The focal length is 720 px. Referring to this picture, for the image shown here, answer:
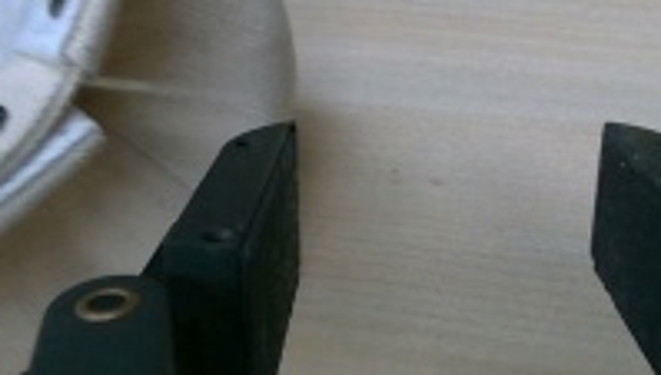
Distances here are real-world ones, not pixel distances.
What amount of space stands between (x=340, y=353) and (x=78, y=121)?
7.8 centimetres

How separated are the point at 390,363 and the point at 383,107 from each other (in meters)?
0.059

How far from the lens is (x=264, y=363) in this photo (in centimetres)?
8.0

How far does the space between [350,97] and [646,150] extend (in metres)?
0.097

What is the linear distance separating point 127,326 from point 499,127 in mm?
115

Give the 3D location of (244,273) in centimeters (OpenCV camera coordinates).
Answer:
(-0.8, 0.8, 7.3)

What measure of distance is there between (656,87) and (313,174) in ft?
0.266

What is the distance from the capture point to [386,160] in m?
0.168

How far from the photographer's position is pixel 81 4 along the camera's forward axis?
0.105 m

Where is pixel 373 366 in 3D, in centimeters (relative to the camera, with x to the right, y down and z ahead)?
(0.9, 3.7, 15.2)

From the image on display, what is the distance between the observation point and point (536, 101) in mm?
164

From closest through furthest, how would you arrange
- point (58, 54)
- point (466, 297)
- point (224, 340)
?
1. point (224, 340)
2. point (58, 54)
3. point (466, 297)

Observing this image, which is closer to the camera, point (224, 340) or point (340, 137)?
point (224, 340)

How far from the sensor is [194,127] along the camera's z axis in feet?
0.459

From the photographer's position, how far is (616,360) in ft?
0.461

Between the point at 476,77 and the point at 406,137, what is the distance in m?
0.022

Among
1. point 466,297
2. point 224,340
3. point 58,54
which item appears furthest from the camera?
point 466,297

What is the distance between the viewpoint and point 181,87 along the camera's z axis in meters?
0.139

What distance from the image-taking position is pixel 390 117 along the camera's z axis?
17.1 cm

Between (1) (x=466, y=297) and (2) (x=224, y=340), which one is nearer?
(2) (x=224, y=340)

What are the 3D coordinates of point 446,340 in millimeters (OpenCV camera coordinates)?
(24, 31, 150)

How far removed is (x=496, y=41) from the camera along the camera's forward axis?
0.562ft

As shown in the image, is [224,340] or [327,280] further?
[327,280]
